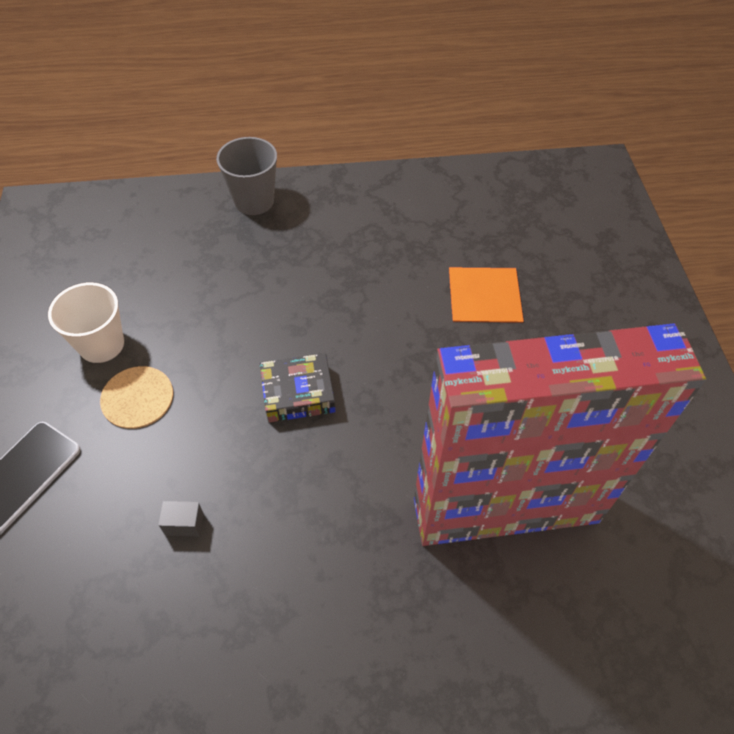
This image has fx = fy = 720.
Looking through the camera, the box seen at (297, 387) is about 876 millimeters away.
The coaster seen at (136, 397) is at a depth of 897 millimeters.
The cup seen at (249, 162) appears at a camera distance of 1079 millimeters.
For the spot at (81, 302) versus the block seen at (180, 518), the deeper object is the spot at (81, 302).
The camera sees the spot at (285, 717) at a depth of 700 millimeters.
